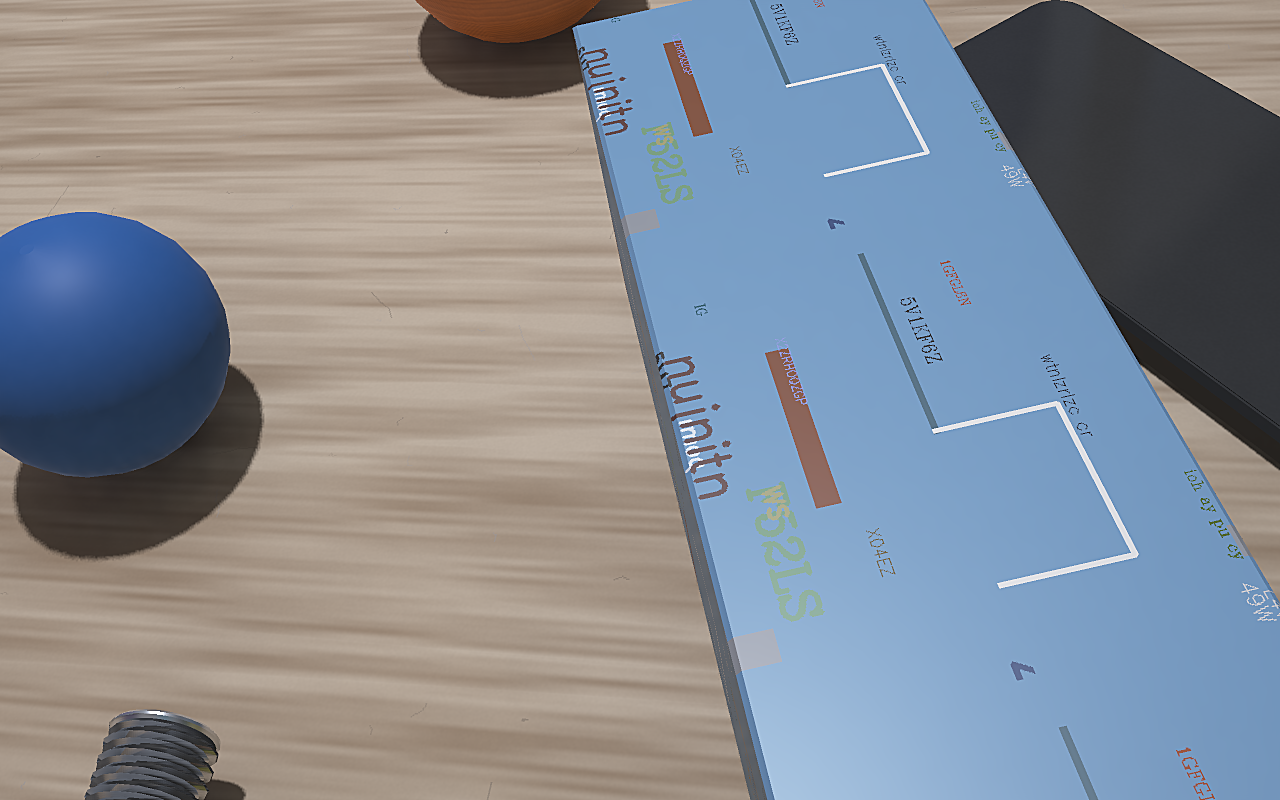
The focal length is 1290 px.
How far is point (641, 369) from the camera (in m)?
0.291
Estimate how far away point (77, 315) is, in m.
0.252
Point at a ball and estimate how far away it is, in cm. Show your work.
Location: (104, 344)
Endpoints: (115, 216), (115, 473)
Size in the image = 473 - 216 = 257 px
Physical size: about 5.3 cm
Distance = focal length * physical size / size in the image = 1290 * 5.3 / 257 = 26.6 cm
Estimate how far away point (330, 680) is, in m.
0.250
